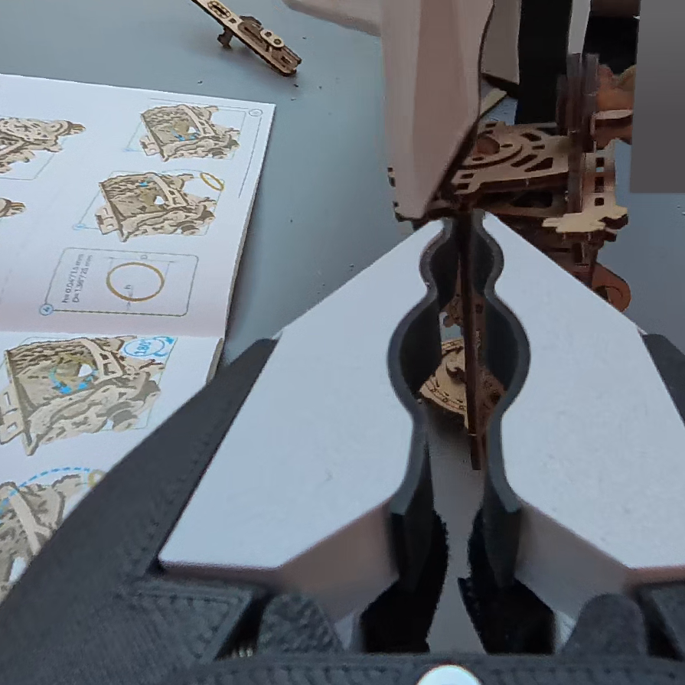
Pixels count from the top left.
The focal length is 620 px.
**Checking: how far is the spot at (x=637, y=530) from the spot at (x=474, y=634), in centimetres? Leave out the unit.**
12.1

**Could you work out the distance between the spot at (x=167, y=290) and the spot at (x=598, y=269), in centimetres? Leave out the unit.**
14.9

**What depth does the camera see the spot at (x=167, y=290) at, in centimetres? Leave out the unit.**
23.3

**Which has more distance from the camera: the spot at (x=608, y=218) or the spot at (x=291, y=374)?**
spot at (x=608, y=218)

**How much distance separates the camera from the spot at (x=44, y=269), in centimetres? Leave out the unit.**
23.7

**How far apart, point to point, are the spot at (x=291, y=374) and the spot at (x=44, y=269), in centimetres? Leave out the unit.**
17.3

